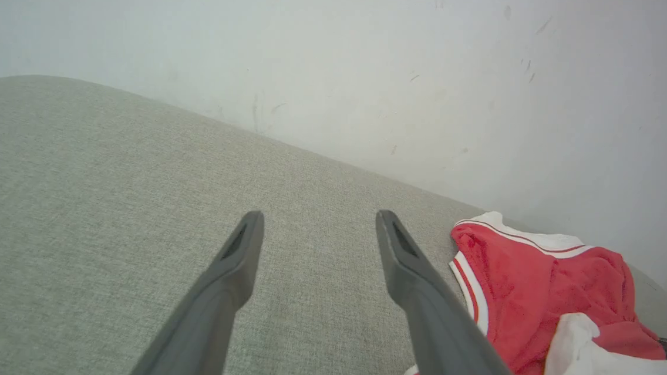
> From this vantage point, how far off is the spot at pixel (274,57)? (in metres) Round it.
0.46m
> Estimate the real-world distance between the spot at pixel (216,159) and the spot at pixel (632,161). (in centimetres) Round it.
74cm
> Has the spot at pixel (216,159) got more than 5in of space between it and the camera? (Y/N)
Y
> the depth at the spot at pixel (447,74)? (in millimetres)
469mm
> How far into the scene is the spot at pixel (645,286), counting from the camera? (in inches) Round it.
16in
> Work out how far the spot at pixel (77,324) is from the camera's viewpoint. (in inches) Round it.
5in
